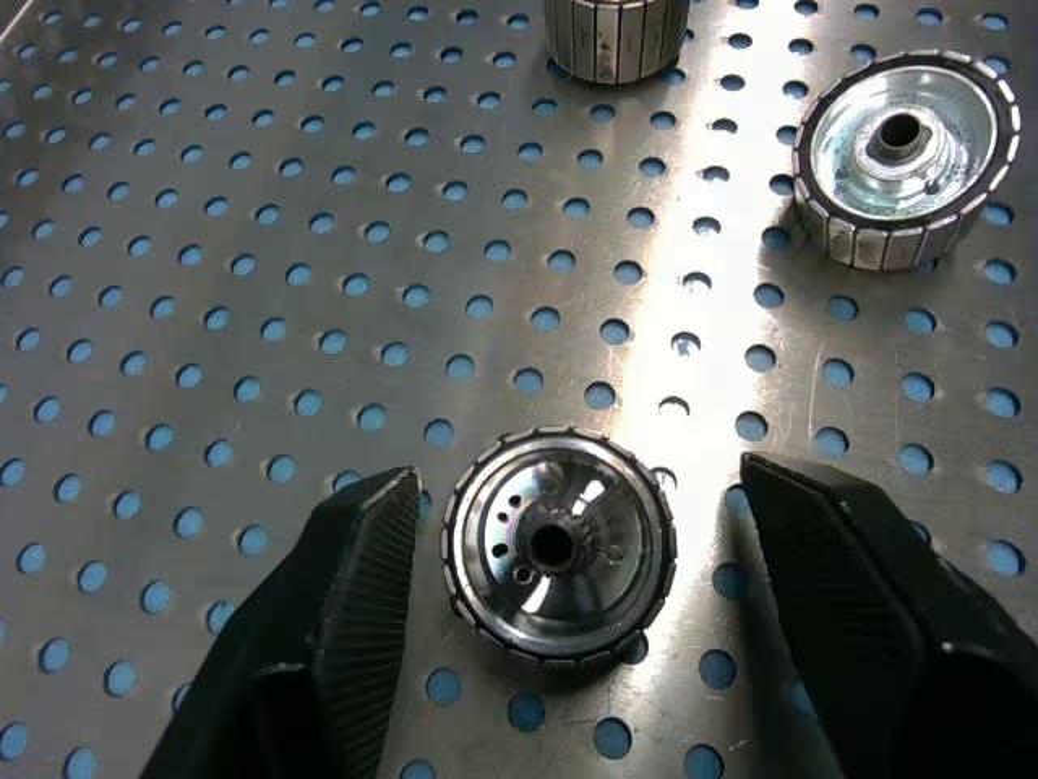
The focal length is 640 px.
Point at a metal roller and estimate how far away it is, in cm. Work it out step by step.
Pixel: (607, 41)
Endpoints: (547, 42), (681, 42)
Size in pixels = 681 − 547 = 134 px
True size ≈ 3.4 cm
Distance from the camera = focal length × true size / size in pixels = 640 × 3.4 / 134 = 16.2 cm
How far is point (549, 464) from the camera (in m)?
0.104
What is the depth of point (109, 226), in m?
0.166
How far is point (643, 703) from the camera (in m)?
0.106
